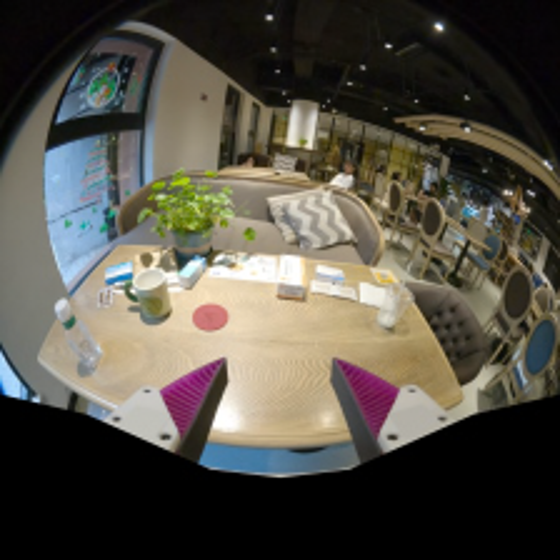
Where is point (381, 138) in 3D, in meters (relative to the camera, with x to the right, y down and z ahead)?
(2.902, -4.046, 4.806)

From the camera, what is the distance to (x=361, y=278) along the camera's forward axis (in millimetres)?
746

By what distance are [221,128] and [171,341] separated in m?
3.732

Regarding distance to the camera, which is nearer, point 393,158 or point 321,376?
point 321,376

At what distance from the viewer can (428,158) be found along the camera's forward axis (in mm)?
4685

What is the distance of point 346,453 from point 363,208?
152.7 centimetres

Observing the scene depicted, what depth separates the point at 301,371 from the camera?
42.0cm

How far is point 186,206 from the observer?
0.574m

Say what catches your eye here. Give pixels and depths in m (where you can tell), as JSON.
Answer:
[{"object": "patterned cushion", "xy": [316, 221], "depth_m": 1.367}, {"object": "leafy potted plant", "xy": [188, 211], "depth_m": 0.572}, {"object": "round red coaster", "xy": [211, 316], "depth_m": 0.512}, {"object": "light wooden table", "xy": [281, 346], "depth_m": 0.468}, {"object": "pale green cup", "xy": [151, 298], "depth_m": 0.430}, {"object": "small clear bottle", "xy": [68, 323]}]

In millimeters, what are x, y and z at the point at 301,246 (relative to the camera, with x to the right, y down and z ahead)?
(130, -206, 1351)

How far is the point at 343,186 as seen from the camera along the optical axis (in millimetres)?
2791

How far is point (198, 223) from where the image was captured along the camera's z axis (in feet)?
1.935

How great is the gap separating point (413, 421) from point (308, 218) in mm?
1386

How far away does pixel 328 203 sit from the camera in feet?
4.685

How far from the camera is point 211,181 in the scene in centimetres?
150.4

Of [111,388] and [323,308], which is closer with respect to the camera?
[111,388]

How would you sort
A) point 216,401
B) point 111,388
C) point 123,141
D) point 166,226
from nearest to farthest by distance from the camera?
point 216,401 < point 111,388 < point 166,226 < point 123,141

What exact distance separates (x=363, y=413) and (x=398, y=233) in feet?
14.056
